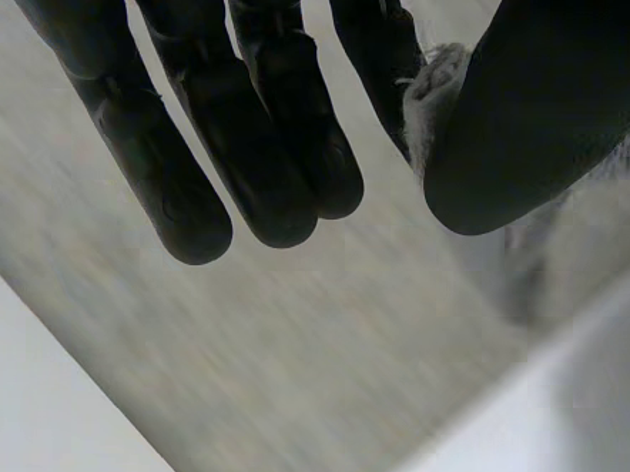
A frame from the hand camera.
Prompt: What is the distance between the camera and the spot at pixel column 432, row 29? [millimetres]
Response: About 576 mm

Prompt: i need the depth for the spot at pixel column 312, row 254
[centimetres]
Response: About 58.8 cm

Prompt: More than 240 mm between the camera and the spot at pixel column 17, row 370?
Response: Yes

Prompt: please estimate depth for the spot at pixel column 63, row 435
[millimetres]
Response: About 486 mm

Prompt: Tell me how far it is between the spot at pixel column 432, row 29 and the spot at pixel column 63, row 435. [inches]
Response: About 20.5 in

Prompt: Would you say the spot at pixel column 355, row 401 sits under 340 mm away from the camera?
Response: No

